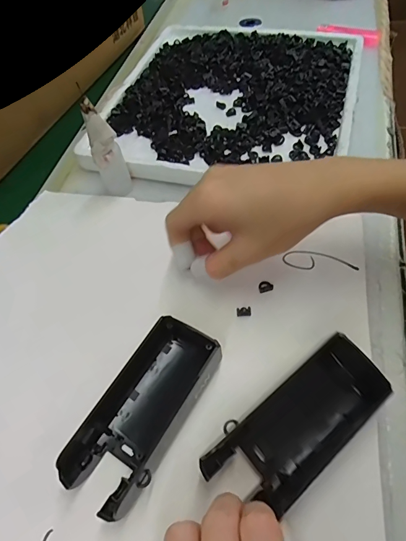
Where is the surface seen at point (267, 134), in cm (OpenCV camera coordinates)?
(6.2, -13.0, 35.6)

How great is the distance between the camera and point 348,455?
0.213 meters

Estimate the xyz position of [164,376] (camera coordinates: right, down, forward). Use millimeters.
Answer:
(-26, 70, 246)

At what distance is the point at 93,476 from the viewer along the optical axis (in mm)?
215

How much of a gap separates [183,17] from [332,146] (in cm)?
36.6

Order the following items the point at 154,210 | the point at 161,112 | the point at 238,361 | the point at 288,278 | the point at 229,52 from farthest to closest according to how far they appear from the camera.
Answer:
1. the point at 229,52
2. the point at 161,112
3. the point at 154,210
4. the point at 288,278
5. the point at 238,361

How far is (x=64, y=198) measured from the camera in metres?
0.347

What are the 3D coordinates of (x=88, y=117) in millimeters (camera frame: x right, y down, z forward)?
(-89, -119, 290)

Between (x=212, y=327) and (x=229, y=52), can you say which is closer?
(x=212, y=327)

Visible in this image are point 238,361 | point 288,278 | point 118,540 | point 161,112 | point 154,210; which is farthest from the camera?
point 161,112

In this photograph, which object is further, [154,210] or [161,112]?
[161,112]

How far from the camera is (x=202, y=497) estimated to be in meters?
0.205

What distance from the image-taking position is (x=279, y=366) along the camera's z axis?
24.0 centimetres

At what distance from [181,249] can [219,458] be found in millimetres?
135

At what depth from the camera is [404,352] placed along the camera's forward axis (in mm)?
249

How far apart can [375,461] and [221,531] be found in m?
0.106

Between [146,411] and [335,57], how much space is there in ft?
1.387

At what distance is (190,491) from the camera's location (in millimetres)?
207

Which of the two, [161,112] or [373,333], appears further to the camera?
[161,112]

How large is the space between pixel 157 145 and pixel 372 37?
31.7 centimetres

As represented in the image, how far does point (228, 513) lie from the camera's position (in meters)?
0.156

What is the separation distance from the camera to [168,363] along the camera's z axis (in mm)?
249

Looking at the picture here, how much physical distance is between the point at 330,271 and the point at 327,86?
227mm
